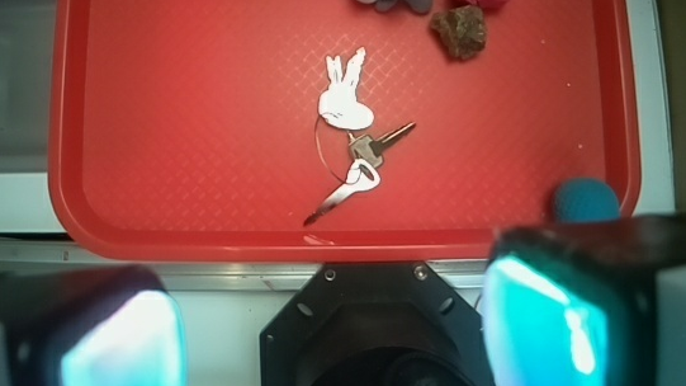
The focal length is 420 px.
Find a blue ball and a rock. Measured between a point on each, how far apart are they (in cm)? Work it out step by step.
Blue ball: pixel (582, 201), depth ≈ 27.6 cm
Rock: pixel (459, 31), depth ≈ 27.7 cm
Difference in the image plane ≈ 14.1 cm
Depth difference = 27.7 - 27.6 = 0.1 cm
Distance = √(difference in the image plane² + depth difference²) = √(14.1² + 0.1²) = 14.1 cm
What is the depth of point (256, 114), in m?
0.297
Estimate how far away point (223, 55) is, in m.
0.300
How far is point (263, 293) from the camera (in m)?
0.290
